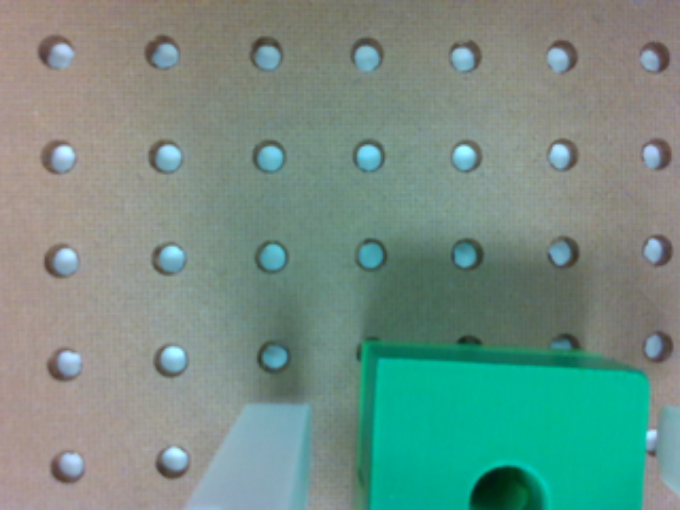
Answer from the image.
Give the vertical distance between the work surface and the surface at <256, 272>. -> It's 0.0 cm up.
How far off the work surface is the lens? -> The camera is at 16.1 cm.
